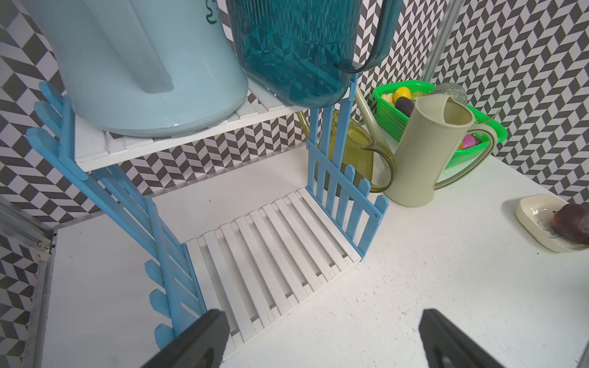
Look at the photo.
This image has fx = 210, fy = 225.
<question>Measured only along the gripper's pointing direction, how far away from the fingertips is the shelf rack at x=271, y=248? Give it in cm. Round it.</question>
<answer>26cm</answer>
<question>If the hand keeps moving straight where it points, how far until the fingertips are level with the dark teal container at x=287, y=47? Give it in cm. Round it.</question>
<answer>15cm</answer>
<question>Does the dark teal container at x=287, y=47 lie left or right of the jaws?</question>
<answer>left</answer>
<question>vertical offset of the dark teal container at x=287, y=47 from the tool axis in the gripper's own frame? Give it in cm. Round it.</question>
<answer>11cm up</answer>
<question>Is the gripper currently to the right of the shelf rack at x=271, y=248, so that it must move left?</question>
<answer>yes</answer>
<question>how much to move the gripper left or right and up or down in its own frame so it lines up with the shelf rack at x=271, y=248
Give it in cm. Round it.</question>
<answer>7cm left, 20cm down</answer>
